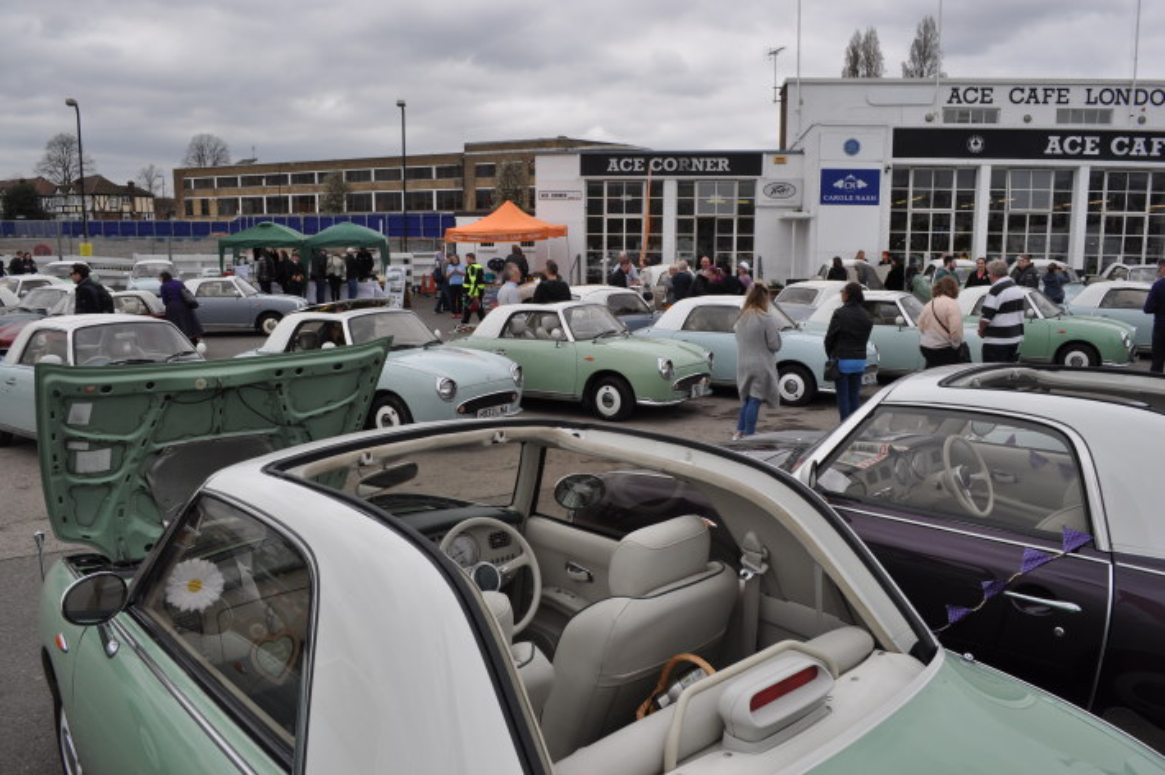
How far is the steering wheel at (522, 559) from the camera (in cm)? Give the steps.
Edges: (457, 523), (534, 617)
Real span ~ 38.1 cm
Span in pixels = sqrt((534 - 457)**2 + (617 - 523)**2) = 122 px
Focal length ~ 870 px
Distance from the camera = focal length * real span / span in pixels = 870 * 38.1 / 122 = 271.7 cm
